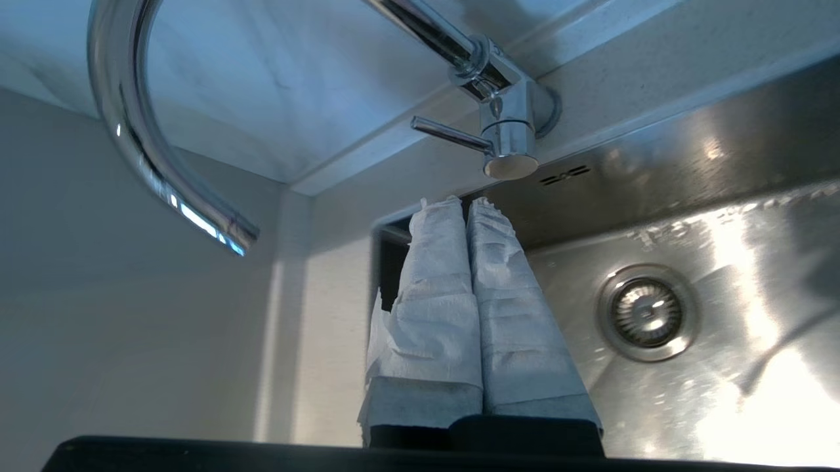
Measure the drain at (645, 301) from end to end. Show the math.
True size: about 11.5 cm
Endpoints: (642, 265), (652, 360)
Size in pixels = sqrt((652 - 642)^2 + (360 - 265)^2) = 96 px
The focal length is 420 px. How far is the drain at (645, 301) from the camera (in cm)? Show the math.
Distance = focal length * true size / size in pixels = 420 * 11.5 / 96 = 50.3 cm
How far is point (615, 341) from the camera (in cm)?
53.1
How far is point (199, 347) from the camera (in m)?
0.528
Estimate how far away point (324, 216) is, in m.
0.621
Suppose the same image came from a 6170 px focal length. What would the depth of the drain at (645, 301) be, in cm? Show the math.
Distance = focal length * true size / size in pixels = 6170 * 11.5 / 96 = 739.1 cm
